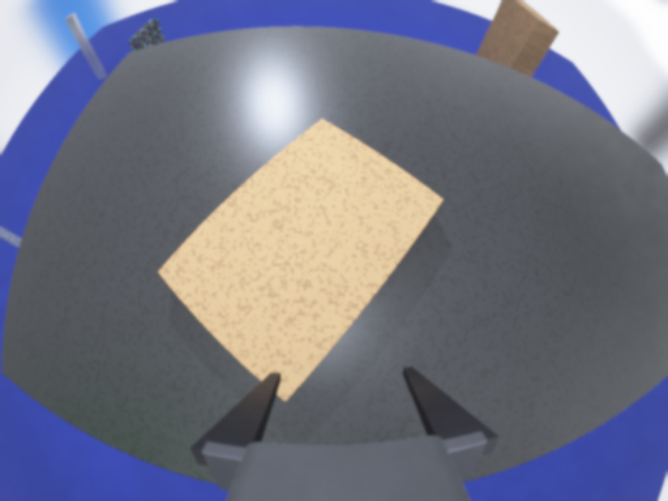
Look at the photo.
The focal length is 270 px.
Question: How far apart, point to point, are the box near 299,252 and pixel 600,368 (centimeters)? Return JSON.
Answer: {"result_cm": 44}

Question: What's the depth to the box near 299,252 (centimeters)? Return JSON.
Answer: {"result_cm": 23}

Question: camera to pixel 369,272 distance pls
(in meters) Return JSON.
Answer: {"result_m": 0.23}

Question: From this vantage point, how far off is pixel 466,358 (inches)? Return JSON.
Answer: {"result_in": 9}

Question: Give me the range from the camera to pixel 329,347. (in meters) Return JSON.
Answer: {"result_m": 0.20}

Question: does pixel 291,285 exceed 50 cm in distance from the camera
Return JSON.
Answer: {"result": false}

